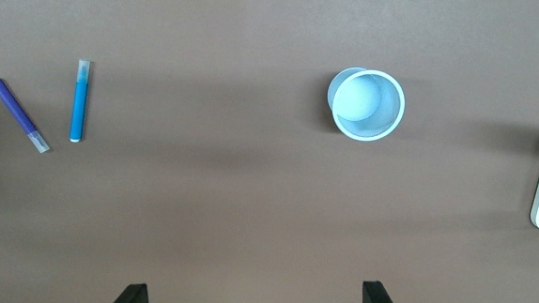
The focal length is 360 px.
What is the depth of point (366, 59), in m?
0.526
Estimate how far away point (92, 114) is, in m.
0.572
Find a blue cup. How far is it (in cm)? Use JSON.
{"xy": [366, 98], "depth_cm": 53.8}
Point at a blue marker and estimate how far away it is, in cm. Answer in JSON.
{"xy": [84, 65], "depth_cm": 54.5}
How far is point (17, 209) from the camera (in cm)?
63.2
